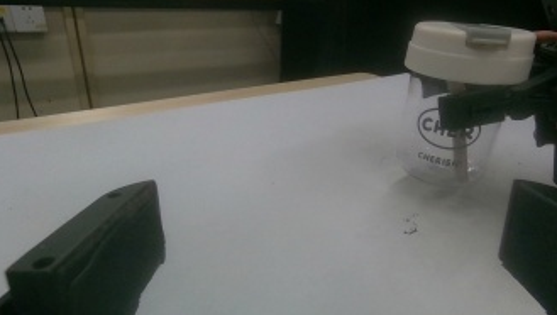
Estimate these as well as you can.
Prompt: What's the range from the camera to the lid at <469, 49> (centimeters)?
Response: Depth: 22.6 cm.

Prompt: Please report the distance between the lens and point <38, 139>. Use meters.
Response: Maybe 0.355 m.

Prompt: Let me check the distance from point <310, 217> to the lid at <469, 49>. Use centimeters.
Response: Just about 15.4 cm.

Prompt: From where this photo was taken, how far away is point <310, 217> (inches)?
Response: I'd estimate 10.6 in.

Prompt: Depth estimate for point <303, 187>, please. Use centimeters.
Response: Depth: 30.7 cm.

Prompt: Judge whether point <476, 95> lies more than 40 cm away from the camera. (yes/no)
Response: no

